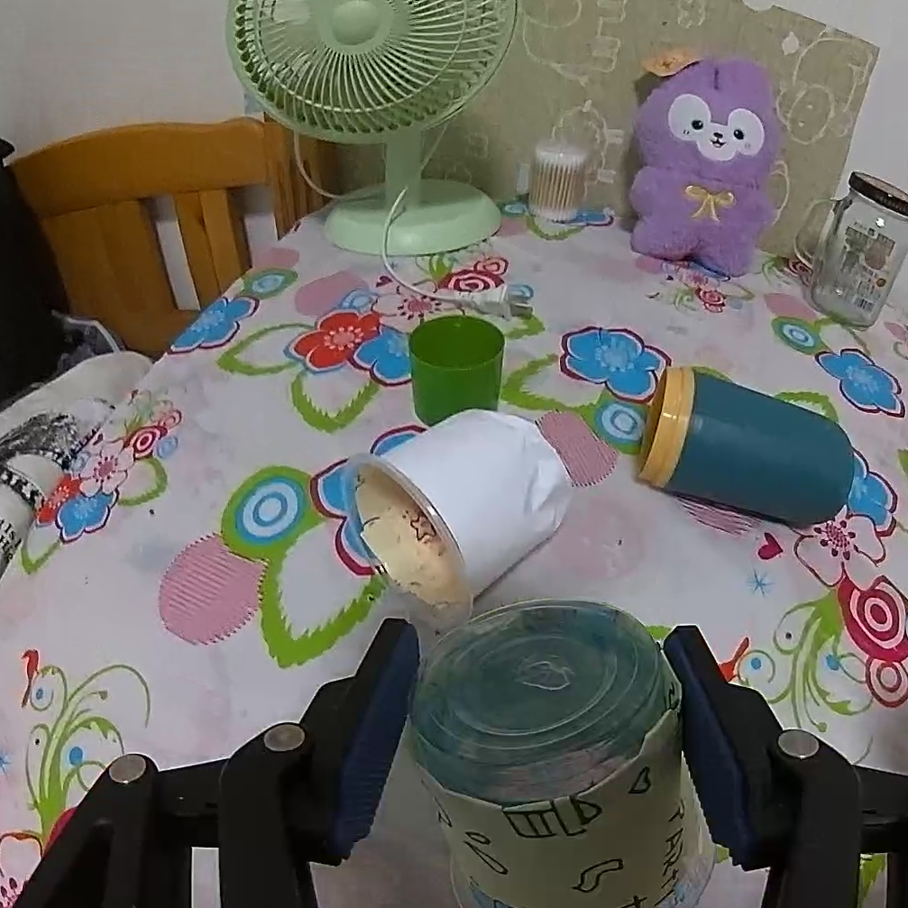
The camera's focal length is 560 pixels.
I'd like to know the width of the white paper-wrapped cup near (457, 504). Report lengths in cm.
6.1

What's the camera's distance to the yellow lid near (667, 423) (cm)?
25.3

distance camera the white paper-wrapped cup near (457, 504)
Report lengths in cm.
19.0

